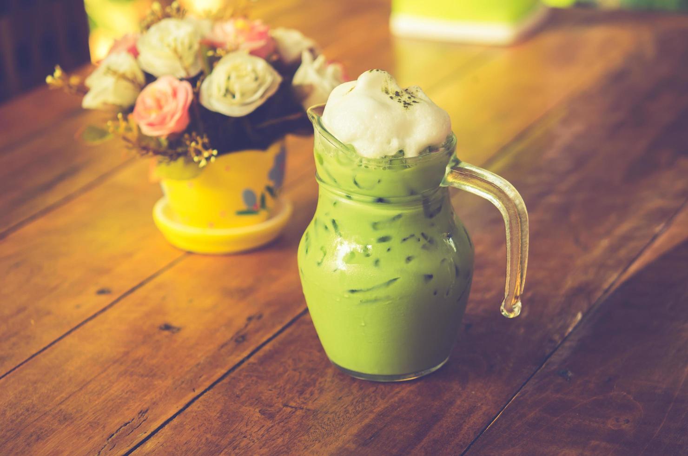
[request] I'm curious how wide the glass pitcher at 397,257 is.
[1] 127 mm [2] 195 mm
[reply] 1
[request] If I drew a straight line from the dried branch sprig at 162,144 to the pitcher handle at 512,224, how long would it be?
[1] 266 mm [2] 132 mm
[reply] 1
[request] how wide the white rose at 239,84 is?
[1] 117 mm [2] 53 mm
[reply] 2
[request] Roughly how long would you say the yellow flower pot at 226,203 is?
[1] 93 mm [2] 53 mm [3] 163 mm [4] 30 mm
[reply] 1
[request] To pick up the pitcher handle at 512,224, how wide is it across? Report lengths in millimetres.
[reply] 13 mm
